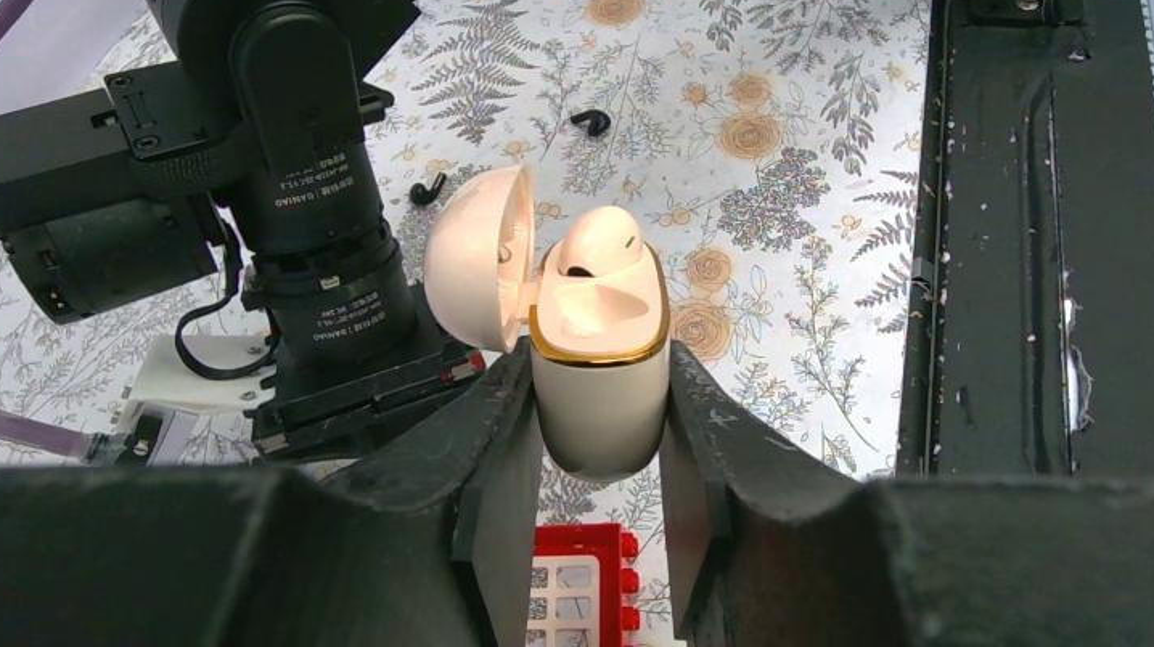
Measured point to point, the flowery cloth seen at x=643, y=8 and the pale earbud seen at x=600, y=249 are 466 mm apart.
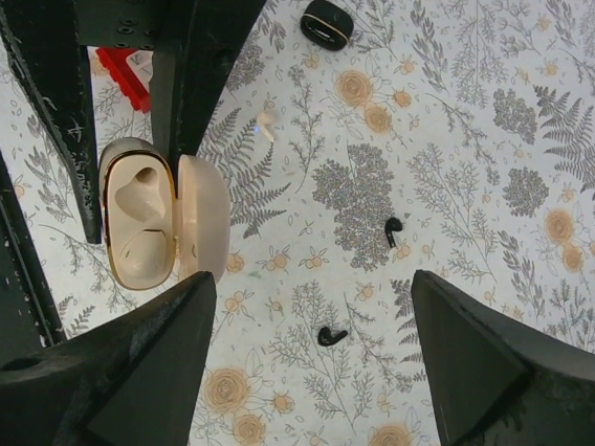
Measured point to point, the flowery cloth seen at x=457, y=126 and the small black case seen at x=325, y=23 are 183 mm apart.
